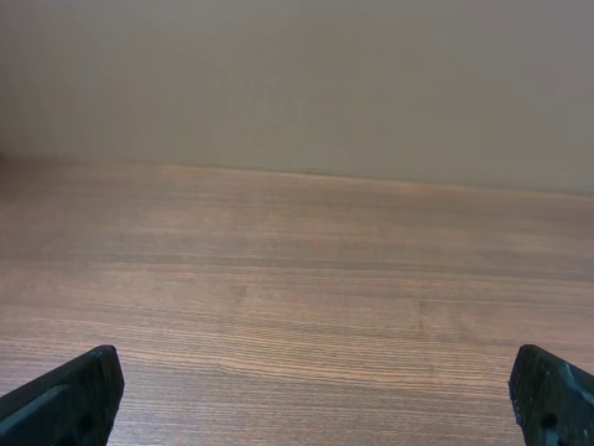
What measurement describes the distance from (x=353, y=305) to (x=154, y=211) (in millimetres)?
294

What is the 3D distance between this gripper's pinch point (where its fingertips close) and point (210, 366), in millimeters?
237

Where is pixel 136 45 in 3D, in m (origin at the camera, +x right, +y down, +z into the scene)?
(-0.225, -0.251, 0.578)

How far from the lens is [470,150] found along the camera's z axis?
59.9cm

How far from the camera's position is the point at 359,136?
23.91 inches

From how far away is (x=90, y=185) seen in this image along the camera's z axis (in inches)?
23.06

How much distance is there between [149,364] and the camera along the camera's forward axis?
12.20 inches

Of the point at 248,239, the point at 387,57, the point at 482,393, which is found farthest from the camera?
the point at 387,57

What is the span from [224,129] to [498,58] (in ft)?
1.328

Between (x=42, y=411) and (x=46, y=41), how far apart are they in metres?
0.673

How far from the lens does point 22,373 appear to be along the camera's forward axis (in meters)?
0.302

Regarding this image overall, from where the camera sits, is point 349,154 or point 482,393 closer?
point 482,393

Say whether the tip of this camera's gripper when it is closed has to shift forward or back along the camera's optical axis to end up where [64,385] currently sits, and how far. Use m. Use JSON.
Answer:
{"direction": "back", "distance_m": 0.019}

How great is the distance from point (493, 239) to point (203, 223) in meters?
0.355

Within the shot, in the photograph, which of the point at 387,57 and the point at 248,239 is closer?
the point at 248,239

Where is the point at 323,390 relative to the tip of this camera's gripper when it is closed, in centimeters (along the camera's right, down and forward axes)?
(1.5, 8.8, 19.5)

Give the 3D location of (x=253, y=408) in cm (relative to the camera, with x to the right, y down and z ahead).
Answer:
(-3.0, 12.8, 27.8)

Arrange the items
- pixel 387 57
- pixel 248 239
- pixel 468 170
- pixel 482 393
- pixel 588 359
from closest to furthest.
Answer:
pixel 482 393
pixel 588 359
pixel 248 239
pixel 387 57
pixel 468 170

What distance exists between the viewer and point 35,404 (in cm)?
6.8

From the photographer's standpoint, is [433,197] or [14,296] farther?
[433,197]

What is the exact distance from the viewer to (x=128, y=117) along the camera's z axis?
0.632 metres

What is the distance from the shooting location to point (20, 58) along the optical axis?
0.607m

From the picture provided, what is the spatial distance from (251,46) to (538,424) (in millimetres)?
569

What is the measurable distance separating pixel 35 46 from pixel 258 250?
1.516 ft

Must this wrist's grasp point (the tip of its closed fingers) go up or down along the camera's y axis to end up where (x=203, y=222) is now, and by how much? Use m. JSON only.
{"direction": "up", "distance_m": 0.035}

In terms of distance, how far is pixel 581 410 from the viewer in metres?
0.069

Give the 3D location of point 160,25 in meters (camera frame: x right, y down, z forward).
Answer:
(-0.187, -0.271, 0.561)
